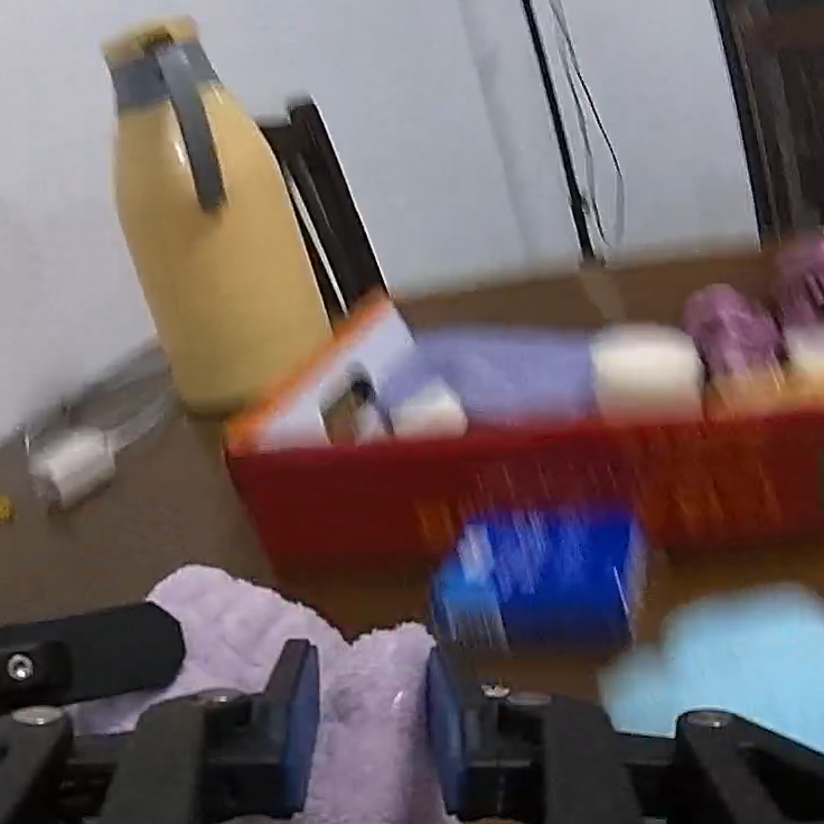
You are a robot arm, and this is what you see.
Someone ordered these by distance from the lens, farthest first: the yellow jug, then the blue packet located at x=539, y=576. Is that correct or wrong?
A. correct
B. wrong
A.
Tearing strips off a print of this image starting at its bottom, which of the white charger or the yellow jug is torn away first?
A. the yellow jug
B. the white charger
B.
Say someone nudges the yellow jug straight away from the middle of the picture. Would it slide left or right?
A. left
B. right
A.
If the yellow jug and the blue packet located at x=539, y=576 were towed in a line straight toward the camera, would the blue packet located at x=539, y=576 be in front?
A. yes
B. no
A.
Could the gripper sweep through the whole right half of the photo and hit the yellow jug?
A. yes
B. no
B.
If the image is cropped to the columns between its left edge and the blue packet located at x=539, y=576's center, is the white charger's center inside the crop?
A. yes
B. no
A.
